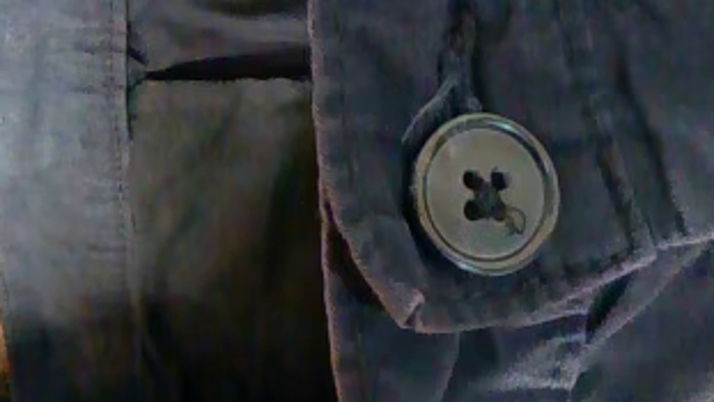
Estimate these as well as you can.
**Could you estimate how far the point at (115, 258) is from the camera?**
172 millimeters.

**Work out how far the point at (49, 148) is from the camera's viewpoint.**
161 millimeters.

**Hey, which is nearer the camera, the point at (297, 352) or the point at (618, 28)?**
The point at (618, 28).

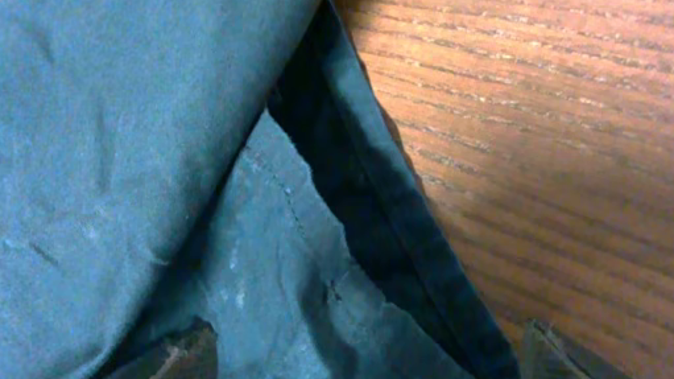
**Could you estimate how far the point at (257, 143) is from the camera?**
128 millimeters.

**Work out how far the point at (193, 378) is from the camera's viewpoint.**
84 millimeters.

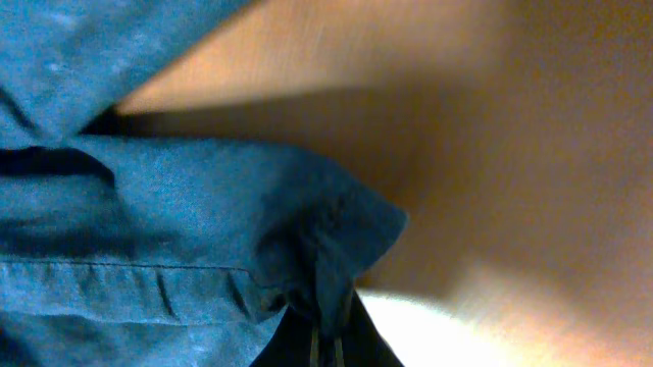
**Could you estimate how far the point at (325, 70) is from the camera?**
94 millimeters.

**Work out how far the point at (136, 271) is from the camera's viewpoint.**
111 millimeters.

